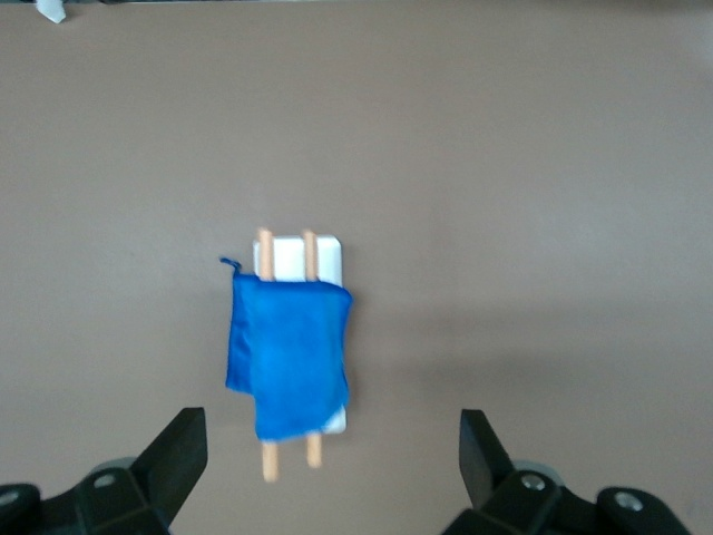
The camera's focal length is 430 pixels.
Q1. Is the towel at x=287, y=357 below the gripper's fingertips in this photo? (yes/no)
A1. no

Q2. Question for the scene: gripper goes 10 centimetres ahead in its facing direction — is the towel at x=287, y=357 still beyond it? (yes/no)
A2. yes

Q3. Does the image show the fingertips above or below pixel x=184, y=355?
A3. below

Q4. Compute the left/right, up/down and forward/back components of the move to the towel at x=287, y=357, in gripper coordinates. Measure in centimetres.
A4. 6.1 centimetres left, 4.5 centimetres down, 26.1 centimetres forward

